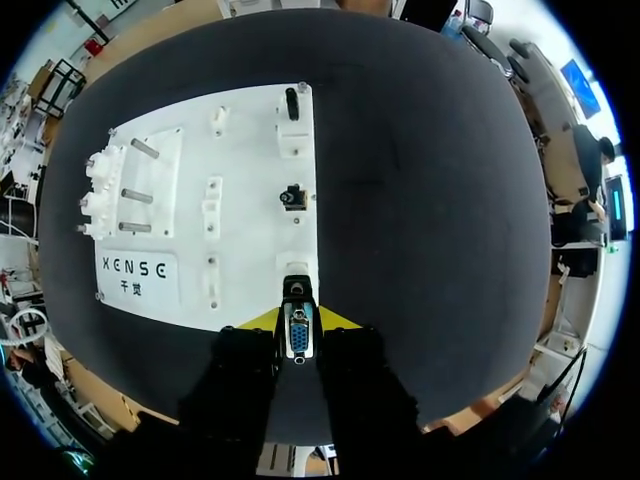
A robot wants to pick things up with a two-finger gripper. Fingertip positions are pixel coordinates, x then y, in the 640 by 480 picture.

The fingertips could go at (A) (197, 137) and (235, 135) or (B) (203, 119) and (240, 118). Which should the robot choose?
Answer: B

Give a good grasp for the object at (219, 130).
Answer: [[205, 122], [235, 120]]

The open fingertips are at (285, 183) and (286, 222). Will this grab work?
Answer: Yes

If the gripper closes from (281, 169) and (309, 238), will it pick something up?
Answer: Yes

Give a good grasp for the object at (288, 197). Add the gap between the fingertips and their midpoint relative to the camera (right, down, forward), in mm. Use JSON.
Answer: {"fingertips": [[270, 207], [317, 197]], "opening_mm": 41, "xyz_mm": [-12, -26, 176]}

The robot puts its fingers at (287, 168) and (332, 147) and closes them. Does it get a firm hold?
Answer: No

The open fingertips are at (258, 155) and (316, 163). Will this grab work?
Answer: No

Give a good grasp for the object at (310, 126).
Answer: [[262, 113], [323, 120]]

